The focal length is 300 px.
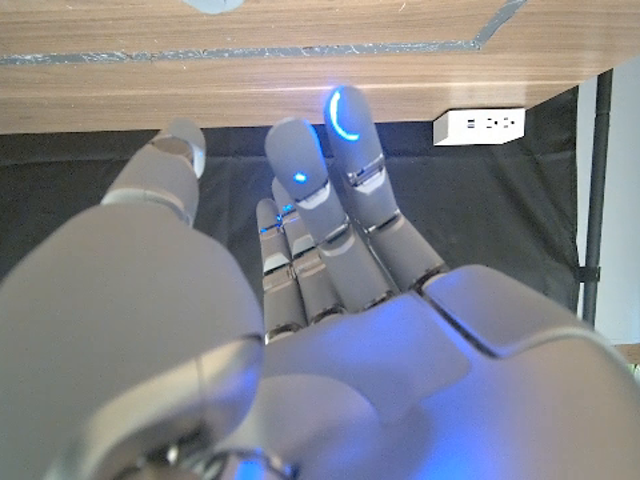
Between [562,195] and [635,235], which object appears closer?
[562,195]

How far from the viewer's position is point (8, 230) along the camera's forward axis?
0.581 meters

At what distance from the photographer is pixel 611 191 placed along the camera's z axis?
135.4 centimetres

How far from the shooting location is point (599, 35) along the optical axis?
0.318 m

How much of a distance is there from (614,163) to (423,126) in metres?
1.351

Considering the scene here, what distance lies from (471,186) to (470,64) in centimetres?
27.9

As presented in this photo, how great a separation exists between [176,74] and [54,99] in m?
0.211

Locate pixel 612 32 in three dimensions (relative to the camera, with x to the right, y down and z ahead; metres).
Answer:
(0.307, -0.200, 0.316)

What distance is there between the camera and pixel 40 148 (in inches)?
22.47

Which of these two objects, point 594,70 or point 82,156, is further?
point 82,156

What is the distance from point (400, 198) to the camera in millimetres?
600

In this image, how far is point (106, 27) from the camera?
0.276 metres

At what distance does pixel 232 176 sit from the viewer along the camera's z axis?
59.1 cm

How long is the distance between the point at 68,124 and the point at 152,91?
0.792 ft

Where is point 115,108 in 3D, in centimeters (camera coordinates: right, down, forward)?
(-31.5, -18.5, 46.5)

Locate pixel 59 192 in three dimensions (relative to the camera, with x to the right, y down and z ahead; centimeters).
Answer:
(-50.0, -8.3, 57.6)

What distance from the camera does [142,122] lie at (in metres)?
0.530

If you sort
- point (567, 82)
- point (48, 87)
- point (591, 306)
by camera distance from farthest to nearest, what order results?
point (591, 306) > point (567, 82) > point (48, 87)

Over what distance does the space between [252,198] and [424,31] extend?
15.45 inches

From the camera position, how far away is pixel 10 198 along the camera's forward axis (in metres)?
0.578

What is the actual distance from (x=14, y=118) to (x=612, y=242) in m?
2.054

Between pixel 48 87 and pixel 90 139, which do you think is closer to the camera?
pixel 48 87

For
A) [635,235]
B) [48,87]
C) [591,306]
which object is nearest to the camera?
[48,87]
